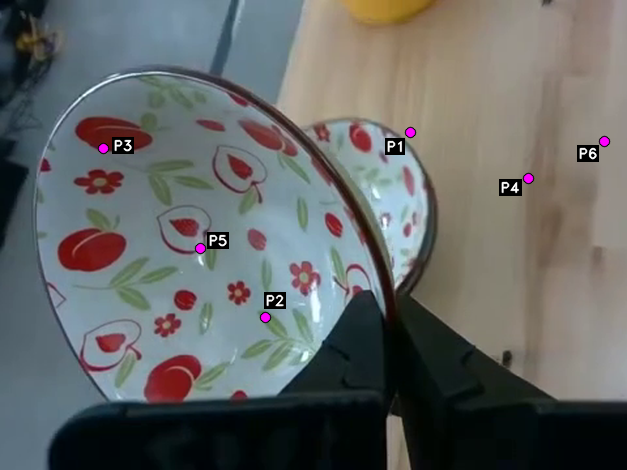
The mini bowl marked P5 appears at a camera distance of 0.167 m.
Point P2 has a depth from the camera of 0.159 m.
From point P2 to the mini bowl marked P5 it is 0.037 m.
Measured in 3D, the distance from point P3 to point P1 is 0.207 m.
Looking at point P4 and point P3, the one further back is point P4.
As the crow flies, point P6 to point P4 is 0.074 m.
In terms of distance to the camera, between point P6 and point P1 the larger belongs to point P6.
